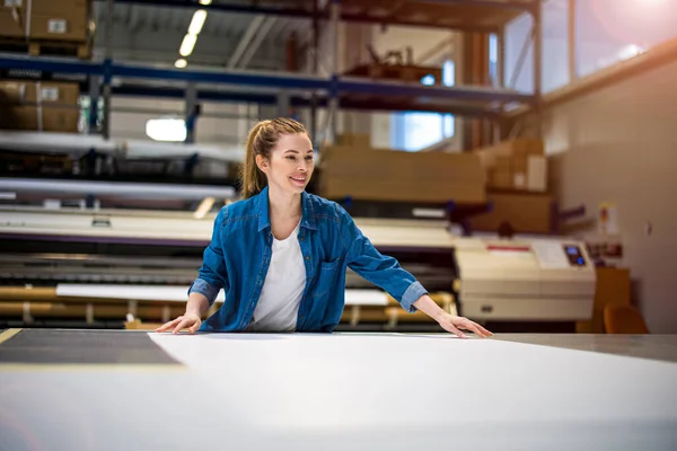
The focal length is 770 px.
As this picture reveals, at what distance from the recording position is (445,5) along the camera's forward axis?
5551 mm

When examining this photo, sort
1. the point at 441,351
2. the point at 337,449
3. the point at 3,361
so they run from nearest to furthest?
the point at 337,449
the point at 3,361
the point at 441,351

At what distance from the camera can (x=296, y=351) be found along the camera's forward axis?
1460 mm

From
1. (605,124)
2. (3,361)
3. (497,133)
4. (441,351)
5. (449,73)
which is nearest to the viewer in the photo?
(3,361)

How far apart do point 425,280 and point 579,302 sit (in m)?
0.90

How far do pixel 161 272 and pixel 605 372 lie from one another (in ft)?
10.1

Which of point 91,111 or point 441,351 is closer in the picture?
point 441,351

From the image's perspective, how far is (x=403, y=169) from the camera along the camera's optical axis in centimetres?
462

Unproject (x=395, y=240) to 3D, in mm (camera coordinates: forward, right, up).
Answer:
(4230, 315, -84)

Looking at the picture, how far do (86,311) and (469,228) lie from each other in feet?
8.21

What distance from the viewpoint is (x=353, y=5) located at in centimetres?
547

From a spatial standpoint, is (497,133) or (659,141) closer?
(659,141)

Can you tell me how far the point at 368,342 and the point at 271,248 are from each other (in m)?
0.44

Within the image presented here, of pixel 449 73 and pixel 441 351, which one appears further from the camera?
pixel 449 73

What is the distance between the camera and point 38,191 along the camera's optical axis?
4.30m

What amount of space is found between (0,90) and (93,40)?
0.90 m

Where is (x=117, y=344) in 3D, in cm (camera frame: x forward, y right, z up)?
(145, -42, -23)

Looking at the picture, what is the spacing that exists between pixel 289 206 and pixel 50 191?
2.71 m

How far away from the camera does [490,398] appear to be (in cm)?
104

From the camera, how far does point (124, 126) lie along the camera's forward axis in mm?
14523

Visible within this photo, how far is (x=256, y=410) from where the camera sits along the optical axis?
0.93 metres

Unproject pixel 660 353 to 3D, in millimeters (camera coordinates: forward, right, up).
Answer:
(1615, 679, -270)

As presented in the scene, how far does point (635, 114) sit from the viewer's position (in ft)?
15.5
